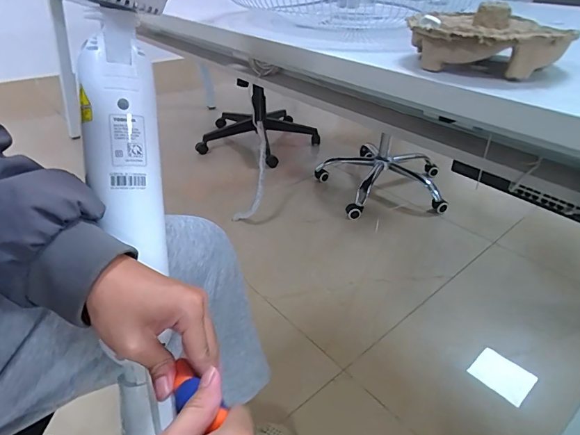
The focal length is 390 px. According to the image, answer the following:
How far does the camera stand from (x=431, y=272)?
49.67 inches

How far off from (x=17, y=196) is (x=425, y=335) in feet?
3.295

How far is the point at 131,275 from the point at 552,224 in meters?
1.571

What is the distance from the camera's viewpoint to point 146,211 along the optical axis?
41.2 centimetres

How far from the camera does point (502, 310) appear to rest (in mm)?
1131

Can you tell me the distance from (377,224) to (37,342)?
1.225 m

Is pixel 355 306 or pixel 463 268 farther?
pixel 463 268

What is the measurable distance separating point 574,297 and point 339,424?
2.647 ft

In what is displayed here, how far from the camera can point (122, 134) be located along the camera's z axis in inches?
14.98

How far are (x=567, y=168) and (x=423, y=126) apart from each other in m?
0.276

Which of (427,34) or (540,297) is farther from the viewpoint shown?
(540,297)

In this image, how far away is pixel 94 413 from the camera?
33.69 inches

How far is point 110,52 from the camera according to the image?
1.234ft

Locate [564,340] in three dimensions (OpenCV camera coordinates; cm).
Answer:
(71.9, 32.2, 100.6)

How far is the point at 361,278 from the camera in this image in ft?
4.121

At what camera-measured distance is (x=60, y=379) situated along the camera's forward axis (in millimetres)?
416

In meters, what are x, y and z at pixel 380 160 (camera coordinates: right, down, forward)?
(0.382, -0.237, 1.635)

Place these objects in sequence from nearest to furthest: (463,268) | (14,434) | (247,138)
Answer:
1. (14,434)
2. (463,268)
3. (247,138)

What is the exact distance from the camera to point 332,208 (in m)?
1.613

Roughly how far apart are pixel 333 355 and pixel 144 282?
30.18 inches

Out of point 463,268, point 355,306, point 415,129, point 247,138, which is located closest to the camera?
point 415,129

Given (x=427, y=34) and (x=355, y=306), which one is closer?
(x=427, y=34)

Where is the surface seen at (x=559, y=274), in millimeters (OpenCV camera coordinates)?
(860, 184, 1224)
